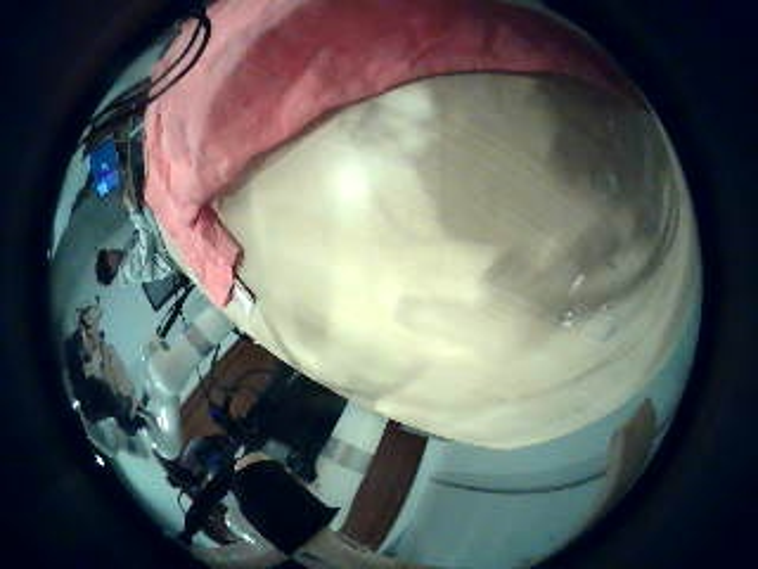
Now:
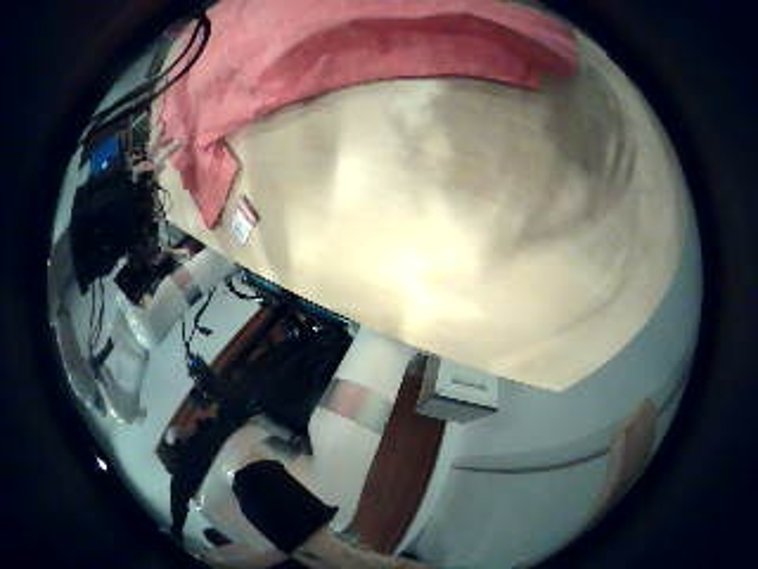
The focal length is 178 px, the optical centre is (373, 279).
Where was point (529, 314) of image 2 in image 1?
[469, 424]
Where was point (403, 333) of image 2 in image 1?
[384, 412]
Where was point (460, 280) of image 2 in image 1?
[421, 408]
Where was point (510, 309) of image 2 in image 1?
[455, 421]
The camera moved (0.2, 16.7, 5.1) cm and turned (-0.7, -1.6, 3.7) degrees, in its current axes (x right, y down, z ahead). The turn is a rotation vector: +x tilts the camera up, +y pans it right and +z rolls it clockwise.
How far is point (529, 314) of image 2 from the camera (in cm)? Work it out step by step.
In image 1: (469, 424)
Lens distortion: too large to triangulate
Depth by eye: about 14.3 cm
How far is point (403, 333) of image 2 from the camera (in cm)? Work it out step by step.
In image 1: (384, 412)
Lens distortion: too large to triangulate
Depth by eye: about 23.4 cm
